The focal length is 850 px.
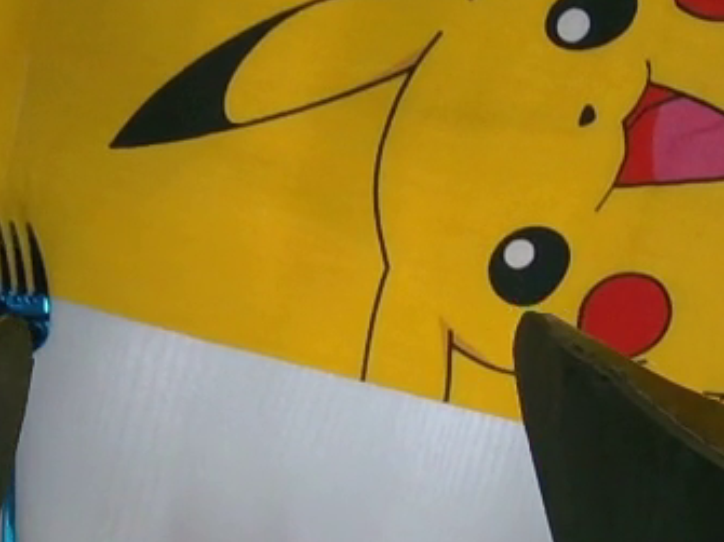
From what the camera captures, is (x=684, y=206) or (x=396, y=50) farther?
(x=684, y=206)

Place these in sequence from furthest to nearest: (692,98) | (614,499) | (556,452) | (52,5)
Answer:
(692,98) > (52,5) > (556,452) > (614,499)

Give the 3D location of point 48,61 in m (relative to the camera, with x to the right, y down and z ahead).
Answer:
(-0.100, -0.067, 0.258)

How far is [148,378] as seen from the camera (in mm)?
300

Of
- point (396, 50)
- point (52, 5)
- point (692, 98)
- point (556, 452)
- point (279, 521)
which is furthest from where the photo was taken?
point (279, 521)

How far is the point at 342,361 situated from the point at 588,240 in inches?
3.81

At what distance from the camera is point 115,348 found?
294 mm

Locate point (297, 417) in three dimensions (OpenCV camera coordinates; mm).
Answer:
(-25, 54, 314)

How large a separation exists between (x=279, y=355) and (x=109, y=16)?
131 mm

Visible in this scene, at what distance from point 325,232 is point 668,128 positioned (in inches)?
4.80

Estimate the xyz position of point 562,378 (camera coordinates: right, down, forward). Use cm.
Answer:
(2.9, 1.6, 13.0)

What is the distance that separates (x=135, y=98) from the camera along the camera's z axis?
0.266m

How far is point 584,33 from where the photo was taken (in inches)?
11.10

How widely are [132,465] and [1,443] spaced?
186 mm

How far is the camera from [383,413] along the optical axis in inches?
12.57

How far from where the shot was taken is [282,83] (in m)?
0.272

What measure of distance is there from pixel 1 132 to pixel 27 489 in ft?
0.441

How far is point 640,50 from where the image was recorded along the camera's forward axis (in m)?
0.287

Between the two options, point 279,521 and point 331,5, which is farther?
point 279,521

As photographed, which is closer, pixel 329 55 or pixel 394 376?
pixel 329 55

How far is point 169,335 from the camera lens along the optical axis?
0.296 metres

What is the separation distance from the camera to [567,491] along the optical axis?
12.9 cm

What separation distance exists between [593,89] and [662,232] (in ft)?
0.193
